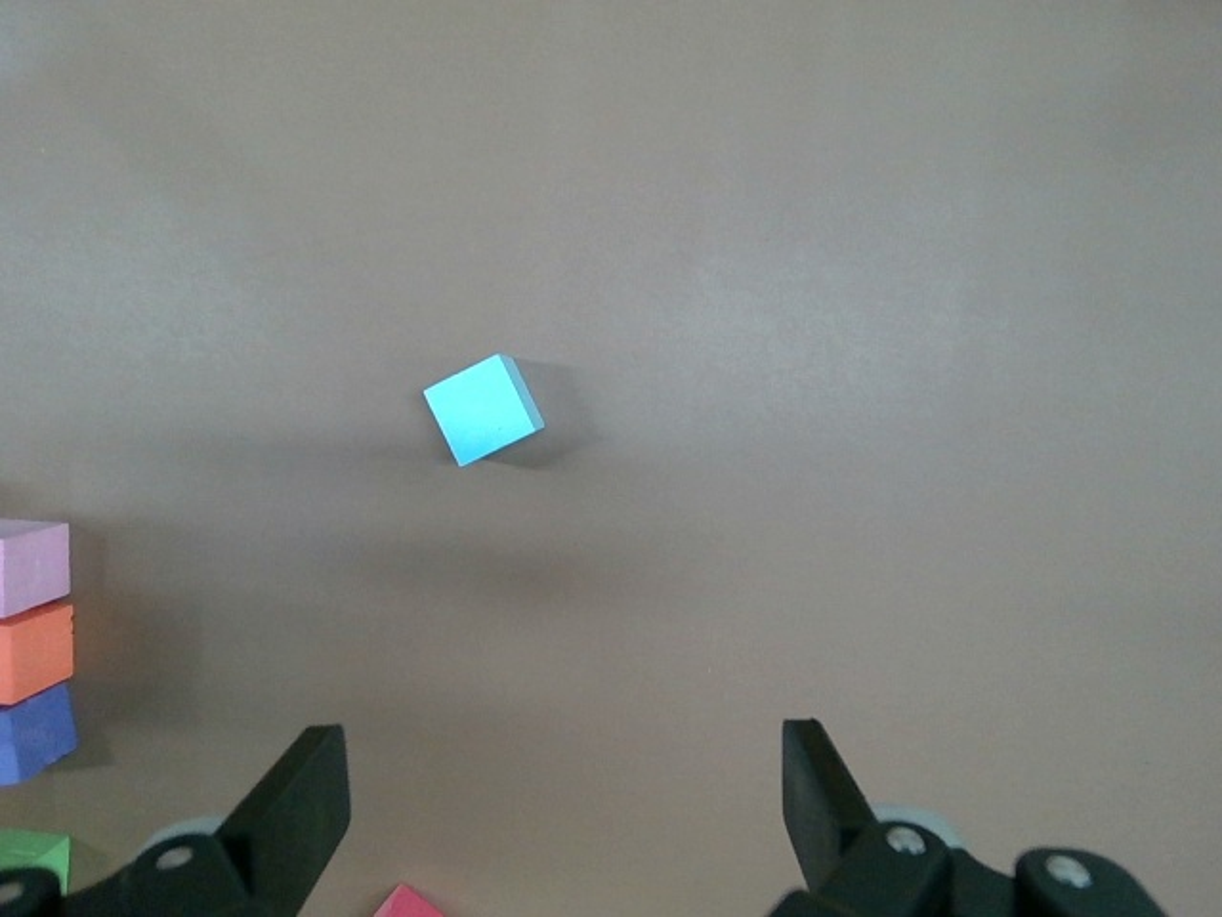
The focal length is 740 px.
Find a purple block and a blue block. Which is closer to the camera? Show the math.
Purple block: at (35, 577), depth ~ 56.6 cm
Blue block: at (482, 405), depth ~ 50.6 cm
Depths: 50.6 < 56.6
Closer: blue block
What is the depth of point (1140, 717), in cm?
56.8
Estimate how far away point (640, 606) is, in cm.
57.9
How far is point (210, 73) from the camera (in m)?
0.56
